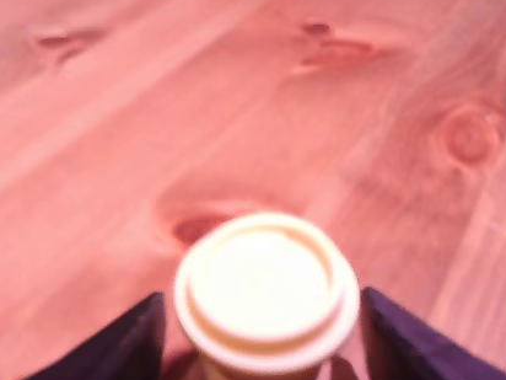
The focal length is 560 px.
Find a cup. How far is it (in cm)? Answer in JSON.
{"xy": [265, 289], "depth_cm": 10.5}
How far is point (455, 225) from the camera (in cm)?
17.7
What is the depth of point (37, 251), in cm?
16.7
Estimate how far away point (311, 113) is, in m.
0.224
